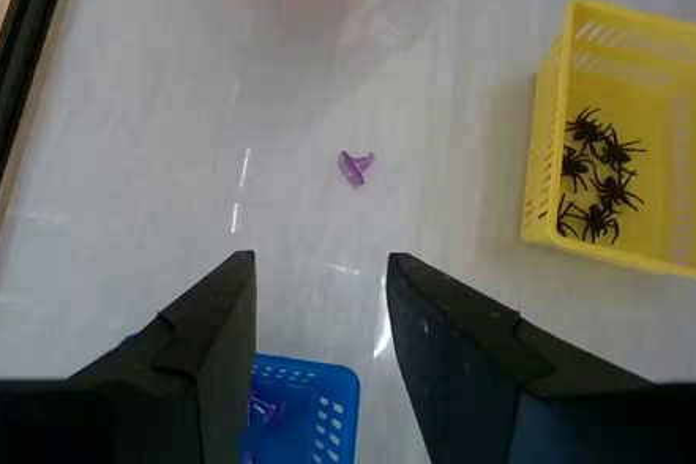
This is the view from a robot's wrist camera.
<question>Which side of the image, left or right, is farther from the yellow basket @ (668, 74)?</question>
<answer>left</answer>
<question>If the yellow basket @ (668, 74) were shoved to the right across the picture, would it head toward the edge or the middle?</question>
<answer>the edge</answer>
